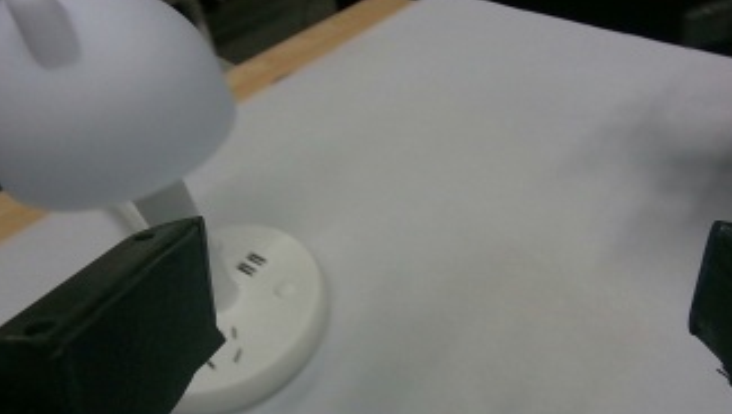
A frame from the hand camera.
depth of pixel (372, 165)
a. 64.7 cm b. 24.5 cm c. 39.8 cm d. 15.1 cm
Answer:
c.
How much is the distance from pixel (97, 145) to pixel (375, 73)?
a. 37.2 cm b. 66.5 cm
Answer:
a.
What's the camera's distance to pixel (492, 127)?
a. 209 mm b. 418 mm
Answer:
b.
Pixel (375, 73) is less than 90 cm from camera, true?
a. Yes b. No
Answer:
a.
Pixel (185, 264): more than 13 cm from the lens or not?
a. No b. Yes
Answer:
a.
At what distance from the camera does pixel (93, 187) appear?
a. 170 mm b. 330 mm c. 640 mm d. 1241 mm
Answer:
a.
